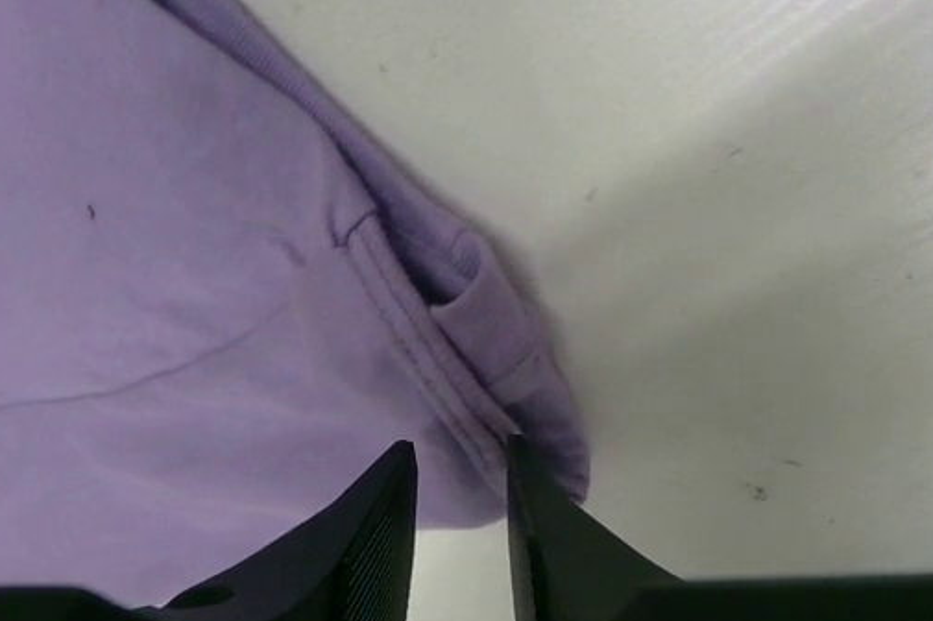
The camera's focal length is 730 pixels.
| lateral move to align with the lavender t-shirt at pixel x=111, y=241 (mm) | 89 left |
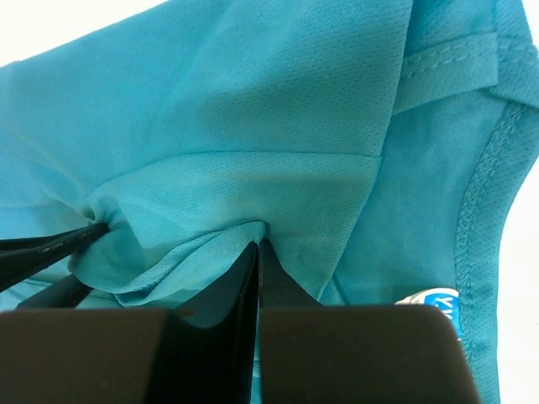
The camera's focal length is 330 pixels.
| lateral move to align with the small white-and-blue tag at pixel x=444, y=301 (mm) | 71 right |
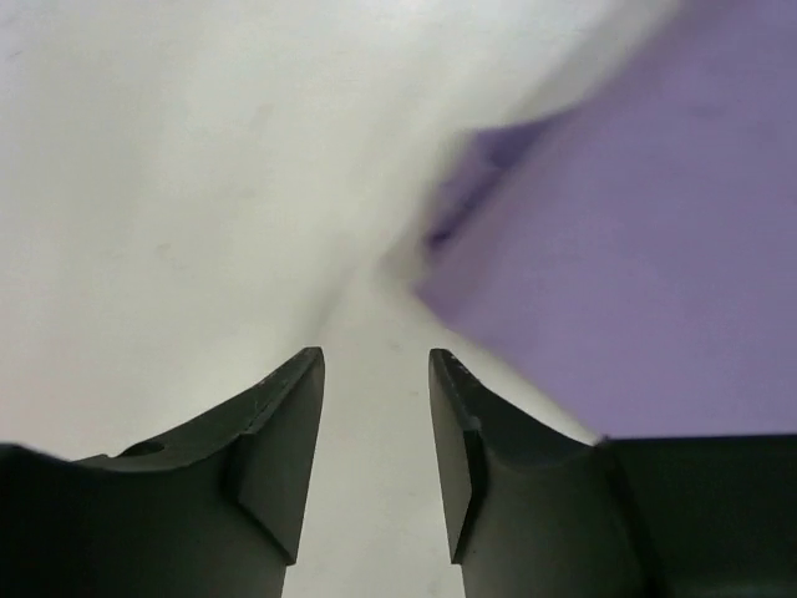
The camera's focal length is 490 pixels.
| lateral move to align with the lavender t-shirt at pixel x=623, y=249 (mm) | 103 right |
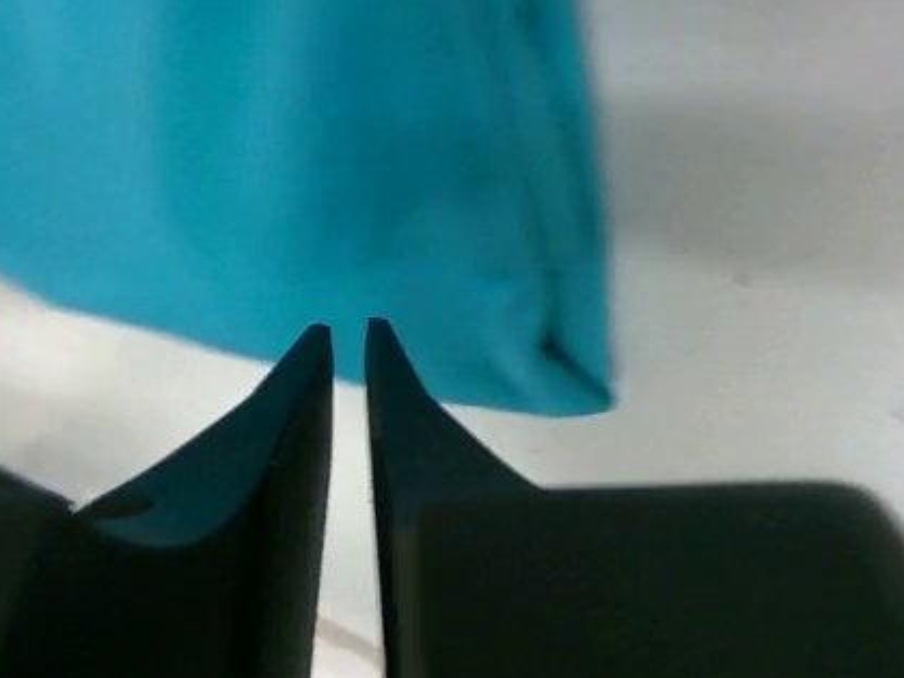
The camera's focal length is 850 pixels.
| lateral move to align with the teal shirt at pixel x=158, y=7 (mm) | 39 left |
